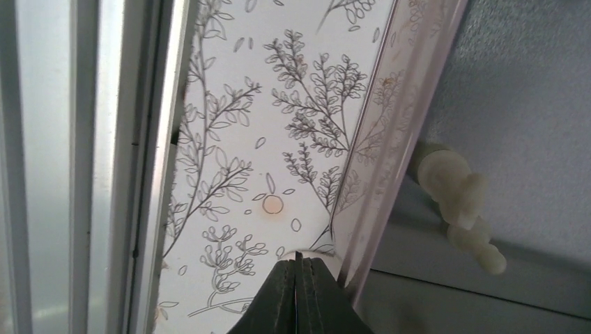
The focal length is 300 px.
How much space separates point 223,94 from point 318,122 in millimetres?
38

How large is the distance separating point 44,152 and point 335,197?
0.123 m

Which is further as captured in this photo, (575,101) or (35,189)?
(35,189)

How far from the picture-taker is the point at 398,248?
0.130 m

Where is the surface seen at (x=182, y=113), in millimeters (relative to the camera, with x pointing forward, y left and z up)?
(119, 46, 22)

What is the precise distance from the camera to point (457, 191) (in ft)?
0.379

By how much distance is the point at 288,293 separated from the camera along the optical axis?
7.1 cm

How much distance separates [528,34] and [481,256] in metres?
0.089

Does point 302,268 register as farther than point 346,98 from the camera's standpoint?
No

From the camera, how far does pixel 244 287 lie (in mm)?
145

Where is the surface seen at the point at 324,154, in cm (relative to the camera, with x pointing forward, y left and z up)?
(12.0, -1.1, 0.6)

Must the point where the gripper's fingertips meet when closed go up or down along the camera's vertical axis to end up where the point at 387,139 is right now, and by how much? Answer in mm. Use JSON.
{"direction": "up", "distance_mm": 45}

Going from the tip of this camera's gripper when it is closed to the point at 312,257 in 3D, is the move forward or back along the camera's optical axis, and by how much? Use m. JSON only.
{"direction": "forward", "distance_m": 0.041}

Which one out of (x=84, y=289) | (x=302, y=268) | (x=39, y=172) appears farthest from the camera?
(x=84, y=289)

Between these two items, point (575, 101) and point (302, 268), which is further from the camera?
point (575, 101)

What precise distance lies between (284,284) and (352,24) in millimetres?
87

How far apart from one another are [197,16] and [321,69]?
48mm

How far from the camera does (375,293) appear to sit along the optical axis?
0.138 meters

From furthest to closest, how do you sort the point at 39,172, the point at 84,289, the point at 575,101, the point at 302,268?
the point at 84,289
the point at 39,172
the point at 575,101
the point at 302,268

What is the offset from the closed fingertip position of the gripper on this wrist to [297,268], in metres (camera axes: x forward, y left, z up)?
(-0.011, 0.002, 0.006)

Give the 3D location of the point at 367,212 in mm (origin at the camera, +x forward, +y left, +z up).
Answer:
(117, -28, -17)

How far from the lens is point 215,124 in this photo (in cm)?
11.9

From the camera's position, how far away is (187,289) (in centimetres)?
14.9

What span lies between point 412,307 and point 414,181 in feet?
0.219

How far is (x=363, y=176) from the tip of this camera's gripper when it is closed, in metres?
0.045

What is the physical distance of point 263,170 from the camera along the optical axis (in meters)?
0.124

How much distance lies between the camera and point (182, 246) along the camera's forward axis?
14.0 cm
